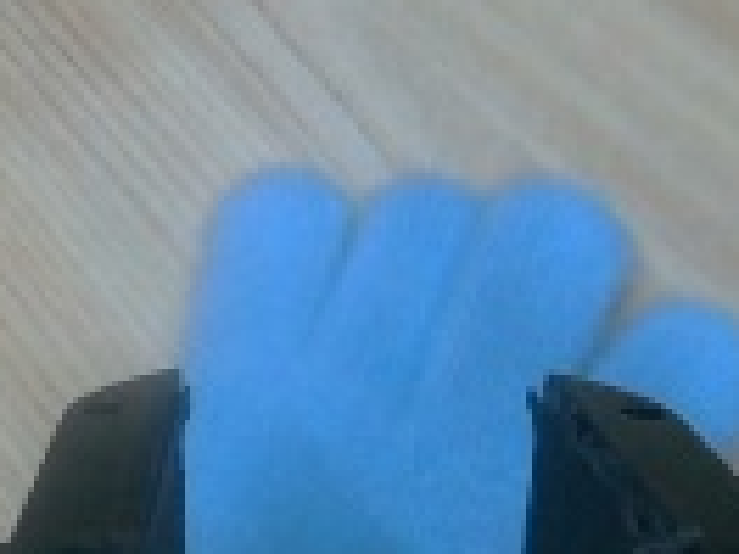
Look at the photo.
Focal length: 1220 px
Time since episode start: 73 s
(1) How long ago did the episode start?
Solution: The episode started 73 s ago.
(2) does the spot at [47, 198] exceed 9 cm in distance from the camera
True or false?
Solution: true
(3) Pick the nearer of the spot at [299, 517] and the spot at [215, 2].
Solution: spot at [299, 517]
(4) In this picture, how far from the camera is the spot at [137, 495]? Use centimetres.
Solution: 7.8
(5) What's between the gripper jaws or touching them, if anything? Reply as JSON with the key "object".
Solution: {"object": "blue glove"}
(6) Farther one, the spot at [590, 528] or the spot at [428, 288]?
Solution: spot at [428, 288]
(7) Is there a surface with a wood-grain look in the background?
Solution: Yes, the background surface has a light wood-grain look.
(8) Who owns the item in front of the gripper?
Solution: Can't tell from the photo.
